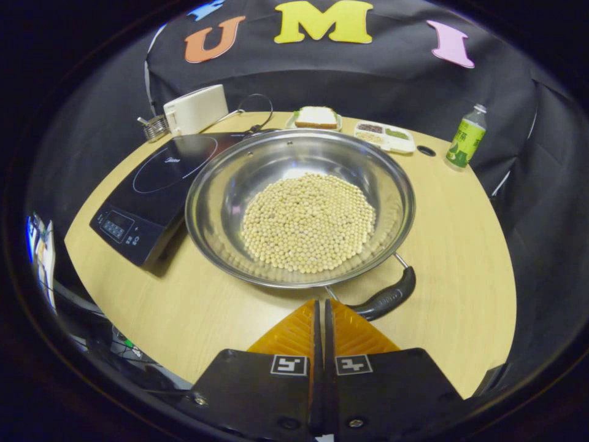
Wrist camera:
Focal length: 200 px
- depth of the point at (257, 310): 20 cm
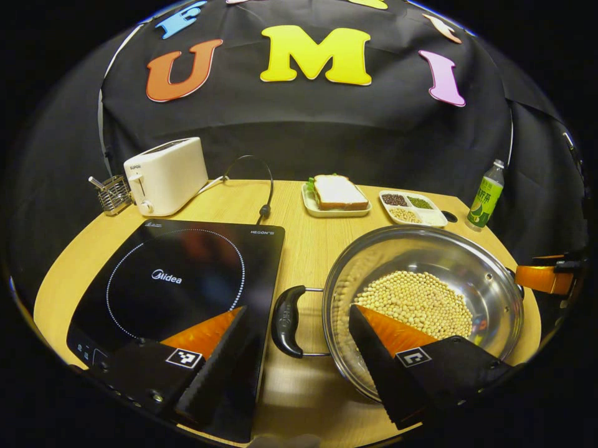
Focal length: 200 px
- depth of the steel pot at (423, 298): 21 cm
